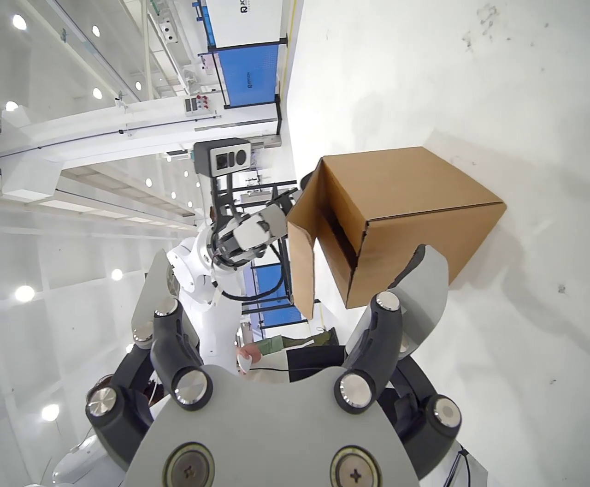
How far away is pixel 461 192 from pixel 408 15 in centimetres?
14.8

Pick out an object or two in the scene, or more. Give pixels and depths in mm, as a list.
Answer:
- carton (405, 208): 105 mm

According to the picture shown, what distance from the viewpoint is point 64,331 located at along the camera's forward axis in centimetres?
306.3

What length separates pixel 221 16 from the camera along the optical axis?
2.273m

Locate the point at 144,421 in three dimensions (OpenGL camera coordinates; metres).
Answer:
(-0.042, -0.058, -0.063)

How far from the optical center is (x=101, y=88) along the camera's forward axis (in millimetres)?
3663

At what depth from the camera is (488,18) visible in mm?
99

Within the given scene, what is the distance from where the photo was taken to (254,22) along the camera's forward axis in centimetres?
236.5

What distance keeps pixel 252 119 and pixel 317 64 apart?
362.9cm

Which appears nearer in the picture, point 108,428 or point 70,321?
point 108,428

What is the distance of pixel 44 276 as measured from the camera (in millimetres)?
2950

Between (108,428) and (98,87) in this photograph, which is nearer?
(108,428)

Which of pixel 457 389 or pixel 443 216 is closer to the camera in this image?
pixel 443 216

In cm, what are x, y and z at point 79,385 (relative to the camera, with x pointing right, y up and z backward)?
(-308.7, -231.2, -308.4)

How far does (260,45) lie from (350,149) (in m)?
3.210

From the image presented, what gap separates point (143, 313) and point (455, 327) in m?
0.206

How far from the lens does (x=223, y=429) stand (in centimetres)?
4.9

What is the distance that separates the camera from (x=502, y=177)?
112 millimetres
